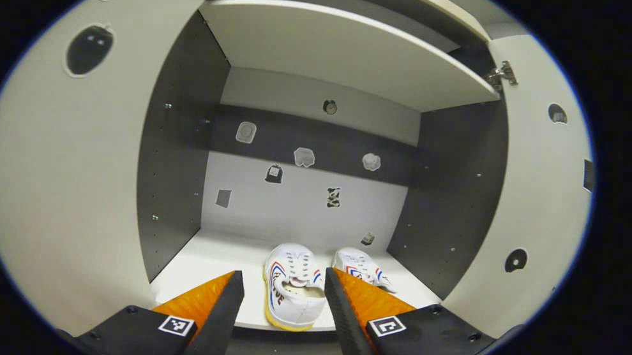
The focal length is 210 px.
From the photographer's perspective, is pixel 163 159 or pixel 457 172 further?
pixel 457 172

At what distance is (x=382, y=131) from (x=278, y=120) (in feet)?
0.814

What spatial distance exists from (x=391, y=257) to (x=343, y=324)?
0.478 metres

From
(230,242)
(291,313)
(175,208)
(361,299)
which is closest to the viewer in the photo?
(361,299)

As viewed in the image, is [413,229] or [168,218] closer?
[168,218]

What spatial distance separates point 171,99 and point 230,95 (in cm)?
22.5

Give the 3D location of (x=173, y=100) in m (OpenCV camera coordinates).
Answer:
(-0.170, -0.111, 0.189)

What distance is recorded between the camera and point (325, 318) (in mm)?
224

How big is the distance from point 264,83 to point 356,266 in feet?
1.506

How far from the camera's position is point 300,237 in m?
0.486

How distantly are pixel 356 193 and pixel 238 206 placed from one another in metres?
0.282

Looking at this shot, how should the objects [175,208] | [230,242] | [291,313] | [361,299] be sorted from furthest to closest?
[230,242] > [175,208] > [291,313] > [361,299]

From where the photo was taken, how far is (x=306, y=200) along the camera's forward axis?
469 millimetres

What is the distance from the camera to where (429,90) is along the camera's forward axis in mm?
334

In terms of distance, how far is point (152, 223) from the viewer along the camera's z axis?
0.194 m

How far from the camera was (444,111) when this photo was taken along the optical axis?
38.9 centimetres

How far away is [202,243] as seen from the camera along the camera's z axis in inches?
14.19

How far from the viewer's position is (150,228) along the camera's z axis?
0.188 meters

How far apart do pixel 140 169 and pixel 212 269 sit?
23.3cm

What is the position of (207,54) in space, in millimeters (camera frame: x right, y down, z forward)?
(-160, -225, 232)

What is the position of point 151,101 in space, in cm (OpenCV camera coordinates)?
(-16.1, -9.1, 14.2)

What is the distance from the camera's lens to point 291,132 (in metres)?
0.430

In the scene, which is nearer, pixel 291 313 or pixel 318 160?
pixel 291 313
